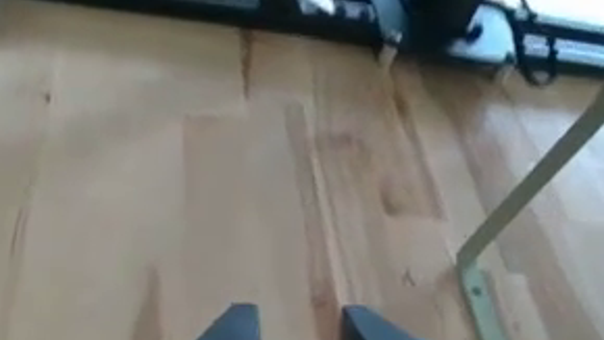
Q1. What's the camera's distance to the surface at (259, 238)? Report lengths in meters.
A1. 0.406 meters

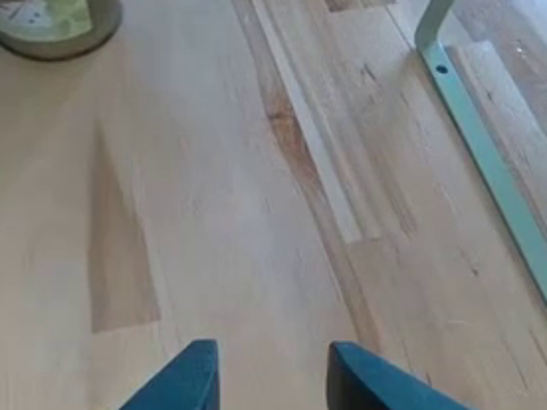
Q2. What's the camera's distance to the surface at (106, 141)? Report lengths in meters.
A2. 0.333 meters

